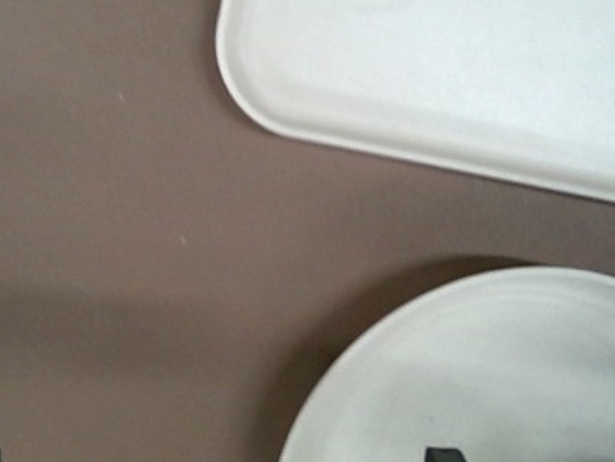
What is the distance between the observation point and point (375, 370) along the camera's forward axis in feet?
0.963

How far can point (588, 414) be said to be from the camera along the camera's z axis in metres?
0.311

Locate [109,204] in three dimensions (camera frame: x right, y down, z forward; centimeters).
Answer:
(-7.6, -1.0, 27.1)

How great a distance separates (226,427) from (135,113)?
0.133 meters

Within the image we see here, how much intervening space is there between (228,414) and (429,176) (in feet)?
0.416

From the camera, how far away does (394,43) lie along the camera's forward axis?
0.888 ft

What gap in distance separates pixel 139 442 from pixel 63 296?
0.226ft

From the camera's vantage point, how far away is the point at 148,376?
0.287 meters

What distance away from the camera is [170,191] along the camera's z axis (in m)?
0.274

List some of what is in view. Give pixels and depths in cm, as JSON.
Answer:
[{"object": "plate", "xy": [530, 389], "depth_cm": 30.6}]

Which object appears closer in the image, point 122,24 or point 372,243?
point 122,24

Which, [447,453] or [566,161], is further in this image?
[566,161]

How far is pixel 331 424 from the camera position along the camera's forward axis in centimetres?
29.2

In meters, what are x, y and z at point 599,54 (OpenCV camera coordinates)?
(0.112, -0.068, 0.283)

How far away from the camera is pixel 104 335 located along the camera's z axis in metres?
0.281

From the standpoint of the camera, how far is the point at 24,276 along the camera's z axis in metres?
0.272

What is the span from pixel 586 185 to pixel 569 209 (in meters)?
0.012

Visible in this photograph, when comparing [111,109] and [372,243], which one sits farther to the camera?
[372,243]
